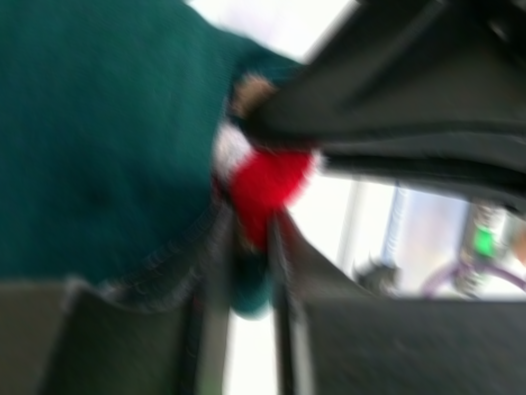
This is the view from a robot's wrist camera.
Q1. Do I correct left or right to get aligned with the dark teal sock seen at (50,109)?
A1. Left

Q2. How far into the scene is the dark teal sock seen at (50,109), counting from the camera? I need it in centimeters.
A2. 9.7 cm

